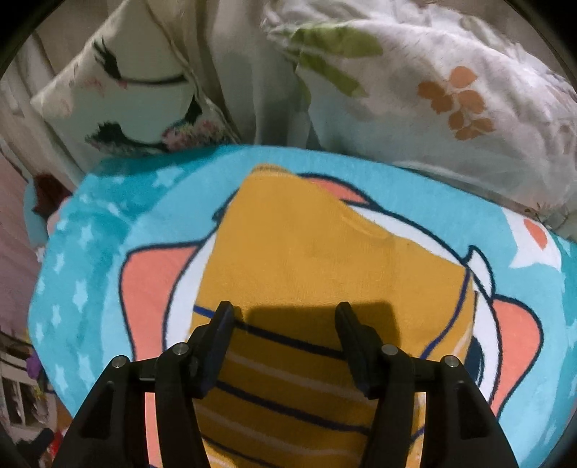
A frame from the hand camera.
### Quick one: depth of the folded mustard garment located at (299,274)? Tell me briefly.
About 138 millimetres.

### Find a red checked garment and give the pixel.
I can't spot any red checked garment.

